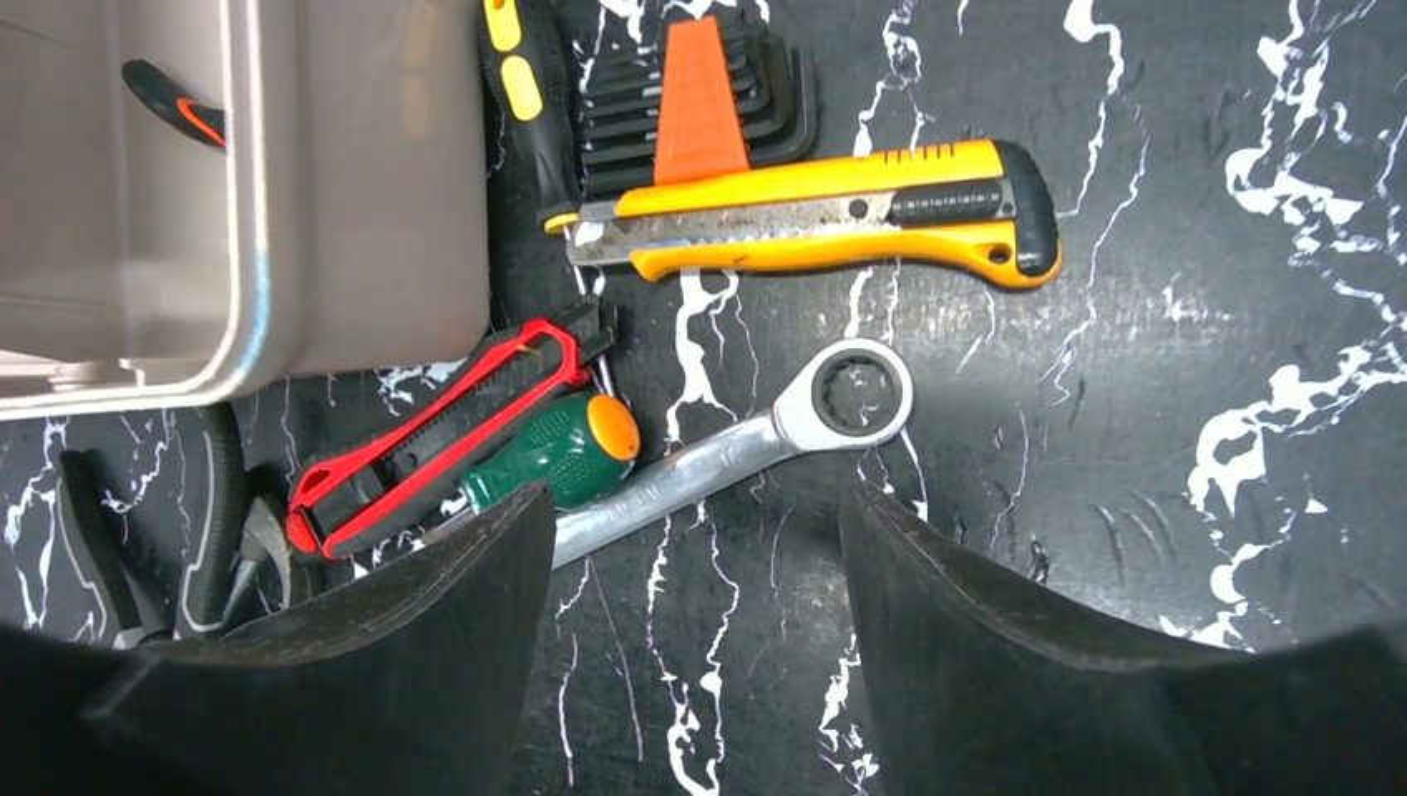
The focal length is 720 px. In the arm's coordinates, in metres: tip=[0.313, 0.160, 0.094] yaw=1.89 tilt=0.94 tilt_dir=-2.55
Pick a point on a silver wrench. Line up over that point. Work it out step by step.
Silver wrench: at (798, 427)
Spot straight below the gripper: (785, 469)
Gap right in the picture: about 0.007 m
Gap up in the picture: about 0.014 m
Picture right, in the arm's axes = (cos(yaw), sin(yaw)) = (cos(1.89), sin(1.89)) = (-0.314, 0.949)
Picture up, in the arm's axes = (-sin(yaw), cos(yaw)) = (-0.949, -0.314)
Move = gap right * picture right + gap up * picture up = 0.007 * (-0.314, 0.949) + 0.014 * (-0.949, -0.314) = (-0.015, 0.002) m
Goal = tip + move = (0.313, 0.160) + (-0.015, 0.002) = (0.298, 0.162) m
Length of the move = sqrt((-0.015)^2 + 0.002^2) = 0.015 m
Lined up already (within 0.02 m)? 0.015 < 0.02, so yes
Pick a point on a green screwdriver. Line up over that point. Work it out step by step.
Green screwdriver: at (573, 446)
Spot straight below the gripper: (785, 469)
Gap right in the picture: about -0.056 m
Gap up in the picture: about 0.008 m
Picture right, in the arm's axes = (cos(yaw), sin(yaw)) = (cos(1.89), sin(1.89)) = (-0.314, 0.949)
Picture up, in the arm's axes = (-sin(yaw), cos(yaw)) = (-0.949, -0.314)
Move = gap right * picture right + gap up * picture up = -0.056 * (-0.314, 0.949) + 0.008 * (-0.949, -0.314) = (0.010, -0.056) m
Goal = tip + move = (0.313, 0.160) + (0.010, -0.056) = (0.323, 0.104) m
Length of the move = sqrt(0.010^2 + (-0.056)^2) = 0.057 m
Lined up already (within 0.02 m)? 0.057 >= 0.02, so no
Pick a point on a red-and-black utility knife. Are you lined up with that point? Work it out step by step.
Red-and-black utility knife: at (369, 490)
Spot straight below the gripper: (785, 469)
Gap right in the picture: about -0.147 m
Gap up in the picture: about -0.009 m
Picture right, in the arm's axes = (cos(yaw), sin(yaw)) = (cos(1.89), sin(1.89)) = (-0.314, 0.949)
Picture up, in the arm's axes = (-sin(yaw), cos(yaw)) = (-0.949, -0.314)
Move = gap right * picture right + gap up * picture up = -0.147 * (-0.314, 0.949) + (-0.009) * (-0.949, -0.314) = (0.055, -0.137) m
Goal = tip + move = (0.313, 0.160) + (0.055, -0.137) = (0.368, 0.023) m
Length of the move = sqrt(0.055^2 + (-0.137)^2) = 0.148 m
Lined up (within 0.02 m)? 0.148 >= 0.02, so no
